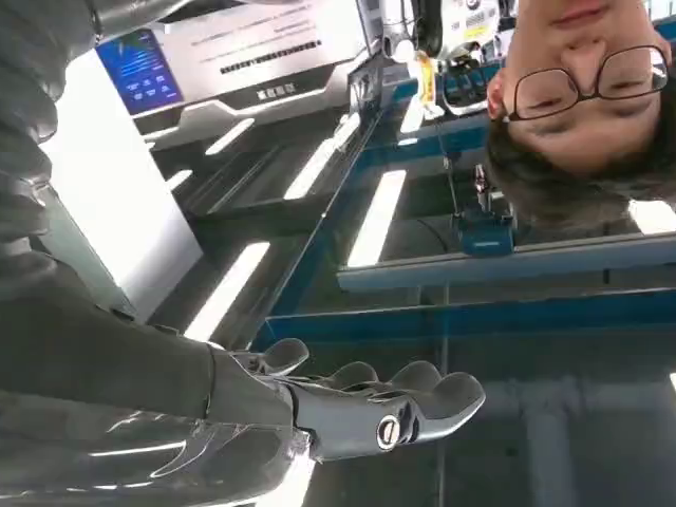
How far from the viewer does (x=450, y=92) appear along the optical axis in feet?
6.655

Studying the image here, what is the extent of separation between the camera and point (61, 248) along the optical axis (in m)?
3.103

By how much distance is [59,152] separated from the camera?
2967 mm

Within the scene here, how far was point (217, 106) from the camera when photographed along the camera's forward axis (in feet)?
24.923
